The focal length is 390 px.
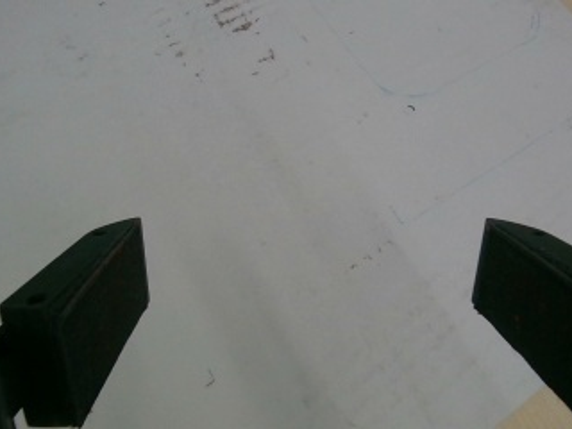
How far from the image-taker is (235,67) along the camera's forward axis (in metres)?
0.29

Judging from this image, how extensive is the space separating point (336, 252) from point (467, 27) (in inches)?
9.10

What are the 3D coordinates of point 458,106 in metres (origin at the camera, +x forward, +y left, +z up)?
(0.299, -0.131, 0.082)

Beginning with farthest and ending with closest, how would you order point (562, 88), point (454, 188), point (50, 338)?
point (562, 88) → point (454, 188) → point (50, 338)

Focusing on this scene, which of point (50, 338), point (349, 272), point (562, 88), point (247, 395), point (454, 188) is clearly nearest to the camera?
point (50, 338)

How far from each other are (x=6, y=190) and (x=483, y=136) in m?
0.33

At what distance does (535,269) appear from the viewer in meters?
0.08

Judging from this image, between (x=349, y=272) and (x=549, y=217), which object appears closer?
(x=349, y=272)

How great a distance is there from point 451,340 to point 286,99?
194 mm

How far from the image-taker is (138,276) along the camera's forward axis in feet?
0.29

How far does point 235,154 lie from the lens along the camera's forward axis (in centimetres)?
26.3

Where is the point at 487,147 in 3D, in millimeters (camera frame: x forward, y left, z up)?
(290, -148, 49)

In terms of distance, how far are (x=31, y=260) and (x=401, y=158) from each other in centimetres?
24.8

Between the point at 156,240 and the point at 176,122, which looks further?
the point at 176,122

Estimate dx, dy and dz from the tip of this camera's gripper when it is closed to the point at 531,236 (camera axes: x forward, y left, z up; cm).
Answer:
(-2.7, -4.8, 0.4)

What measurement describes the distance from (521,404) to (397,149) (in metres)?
0.18

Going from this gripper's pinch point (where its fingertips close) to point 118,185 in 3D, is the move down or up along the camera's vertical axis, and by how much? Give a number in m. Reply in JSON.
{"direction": "up", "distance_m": 0.028}

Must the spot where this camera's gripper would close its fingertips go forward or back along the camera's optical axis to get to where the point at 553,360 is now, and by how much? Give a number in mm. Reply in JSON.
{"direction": "back", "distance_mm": 36}

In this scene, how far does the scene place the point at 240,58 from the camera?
290 millimetres

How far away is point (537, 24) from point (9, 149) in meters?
0.42

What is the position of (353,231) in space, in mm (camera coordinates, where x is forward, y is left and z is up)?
(254, -43, -11)

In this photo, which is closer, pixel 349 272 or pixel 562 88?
pixel 349 272

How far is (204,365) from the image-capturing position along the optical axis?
216mm

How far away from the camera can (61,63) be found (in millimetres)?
270

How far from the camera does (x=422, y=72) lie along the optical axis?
0.31 metres

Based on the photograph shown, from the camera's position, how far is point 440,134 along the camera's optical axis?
289 mm

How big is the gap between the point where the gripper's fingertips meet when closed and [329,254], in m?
0.14
